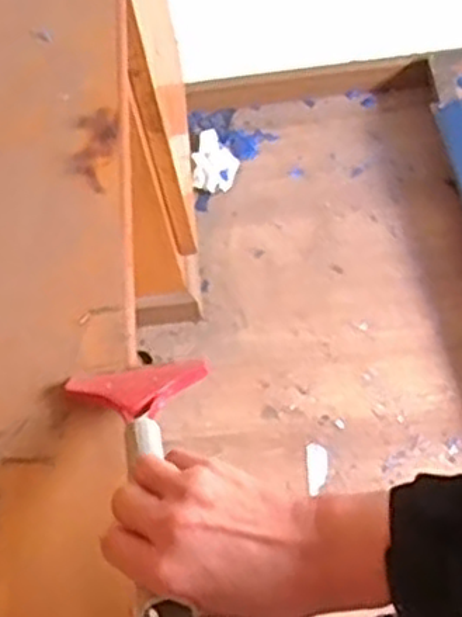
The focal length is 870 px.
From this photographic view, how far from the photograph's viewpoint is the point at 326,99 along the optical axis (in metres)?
1.67

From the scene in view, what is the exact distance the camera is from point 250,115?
5.471 feet

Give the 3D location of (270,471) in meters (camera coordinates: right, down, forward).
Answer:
(0.058, 0.243, 1.348)

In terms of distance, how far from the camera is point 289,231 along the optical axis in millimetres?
1540

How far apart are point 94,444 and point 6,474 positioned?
0.204 feet

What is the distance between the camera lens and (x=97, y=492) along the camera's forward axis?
586 mm

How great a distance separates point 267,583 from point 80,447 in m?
0.21

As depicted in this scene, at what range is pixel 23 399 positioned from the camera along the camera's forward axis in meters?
0.62

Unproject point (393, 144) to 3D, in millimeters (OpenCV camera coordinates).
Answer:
(302, -305, 1614)

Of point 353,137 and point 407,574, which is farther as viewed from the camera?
point 353,137

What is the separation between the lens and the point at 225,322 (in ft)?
4.84

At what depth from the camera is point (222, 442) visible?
4.447 feet

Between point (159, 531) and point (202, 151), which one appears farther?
point (202, 151)

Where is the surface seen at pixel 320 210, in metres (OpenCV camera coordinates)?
(0.161, -0.177, 1.565)

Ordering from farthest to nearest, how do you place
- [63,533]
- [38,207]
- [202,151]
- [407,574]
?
[202,151]
[38,207]
[63,533]
[407,574]

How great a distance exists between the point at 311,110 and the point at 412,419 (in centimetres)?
63.5

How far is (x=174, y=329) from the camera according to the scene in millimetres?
1476

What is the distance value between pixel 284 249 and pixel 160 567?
3.682 ft

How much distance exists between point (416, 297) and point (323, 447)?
12.22 inches

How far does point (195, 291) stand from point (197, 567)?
3.488ft

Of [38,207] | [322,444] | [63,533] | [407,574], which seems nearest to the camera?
[407,574]

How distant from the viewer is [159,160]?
114.3 cm

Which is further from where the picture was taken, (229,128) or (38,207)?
(229,128)
